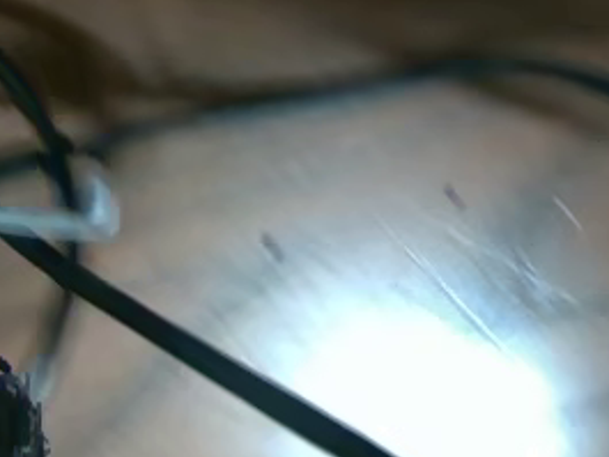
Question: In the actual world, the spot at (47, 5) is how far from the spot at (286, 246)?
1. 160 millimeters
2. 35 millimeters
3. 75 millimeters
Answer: 3

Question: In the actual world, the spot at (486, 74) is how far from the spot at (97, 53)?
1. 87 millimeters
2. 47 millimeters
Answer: 1

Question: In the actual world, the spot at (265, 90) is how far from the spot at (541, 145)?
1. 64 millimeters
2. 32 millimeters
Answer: 1

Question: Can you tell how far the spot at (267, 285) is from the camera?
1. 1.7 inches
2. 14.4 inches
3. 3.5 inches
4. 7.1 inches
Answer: 4

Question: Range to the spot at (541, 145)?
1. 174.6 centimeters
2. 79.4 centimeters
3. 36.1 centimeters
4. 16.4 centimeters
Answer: 4

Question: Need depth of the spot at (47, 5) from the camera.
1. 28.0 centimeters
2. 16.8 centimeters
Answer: 2

